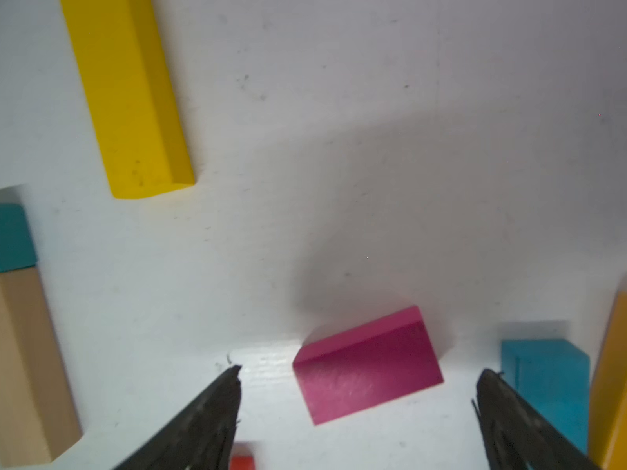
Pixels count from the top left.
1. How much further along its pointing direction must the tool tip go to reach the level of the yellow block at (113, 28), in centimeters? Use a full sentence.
For the fingertips to be even with the yellow block at (113, 28), the arm must advance 6.9 centimeters.
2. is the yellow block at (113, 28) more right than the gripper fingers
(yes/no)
No
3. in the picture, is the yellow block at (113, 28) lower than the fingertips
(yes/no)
No.
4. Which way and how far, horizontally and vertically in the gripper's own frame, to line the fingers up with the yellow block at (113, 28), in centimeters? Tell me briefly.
You'd move 10.4 centimeters to the left and 11.0 centimeters up.
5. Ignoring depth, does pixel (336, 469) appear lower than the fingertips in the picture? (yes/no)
Yes.
